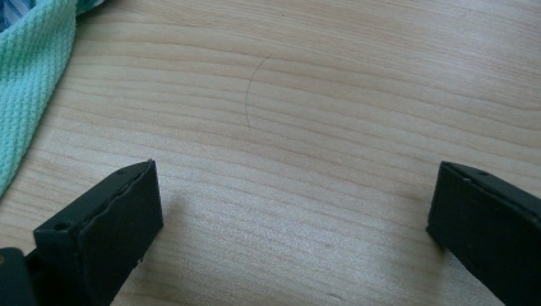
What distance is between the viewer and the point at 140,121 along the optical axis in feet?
0.37

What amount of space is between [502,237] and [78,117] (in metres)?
0.15

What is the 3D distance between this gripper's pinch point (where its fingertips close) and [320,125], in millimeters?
21

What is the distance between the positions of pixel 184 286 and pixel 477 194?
86mm

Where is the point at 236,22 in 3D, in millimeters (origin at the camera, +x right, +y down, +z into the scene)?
(-17, -67, 141)

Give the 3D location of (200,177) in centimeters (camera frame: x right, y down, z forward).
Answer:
(-2.6, 0.9, 10.3)

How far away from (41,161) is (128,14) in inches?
3.39

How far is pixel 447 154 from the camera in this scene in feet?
0.35

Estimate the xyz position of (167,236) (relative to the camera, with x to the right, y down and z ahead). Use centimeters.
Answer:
(-3.4, 2.8, 9.3)

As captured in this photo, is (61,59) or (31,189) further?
(61,59)

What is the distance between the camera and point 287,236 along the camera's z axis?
0.09 meters

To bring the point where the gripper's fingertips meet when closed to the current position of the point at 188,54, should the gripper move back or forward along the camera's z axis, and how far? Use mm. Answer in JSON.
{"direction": "forward", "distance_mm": 19}

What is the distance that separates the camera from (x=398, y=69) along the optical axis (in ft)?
0.41

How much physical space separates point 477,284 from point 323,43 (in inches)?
4.43

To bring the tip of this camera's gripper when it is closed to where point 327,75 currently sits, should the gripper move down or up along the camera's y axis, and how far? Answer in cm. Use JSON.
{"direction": "up", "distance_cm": 4.1}

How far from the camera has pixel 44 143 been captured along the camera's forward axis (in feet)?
0.36

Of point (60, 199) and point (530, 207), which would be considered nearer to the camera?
point (530, 207)

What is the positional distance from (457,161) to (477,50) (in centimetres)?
6.5

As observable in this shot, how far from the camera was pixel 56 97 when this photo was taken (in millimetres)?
120

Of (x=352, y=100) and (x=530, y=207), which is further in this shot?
(x=352, y=100)

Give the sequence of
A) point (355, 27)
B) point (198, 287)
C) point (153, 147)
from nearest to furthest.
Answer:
point (198, 287)
point (153, 147)
point (355, 27)

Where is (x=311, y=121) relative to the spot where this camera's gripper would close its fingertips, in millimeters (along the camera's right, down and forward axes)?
(8, -19, 1)

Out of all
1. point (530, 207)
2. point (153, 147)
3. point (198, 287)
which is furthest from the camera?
point (153, 147)

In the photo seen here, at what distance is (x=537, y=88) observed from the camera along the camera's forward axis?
0.397ft

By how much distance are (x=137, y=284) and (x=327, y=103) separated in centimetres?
9.6

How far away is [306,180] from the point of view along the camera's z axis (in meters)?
0.10

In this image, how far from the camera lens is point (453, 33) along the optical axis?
5.38 inches
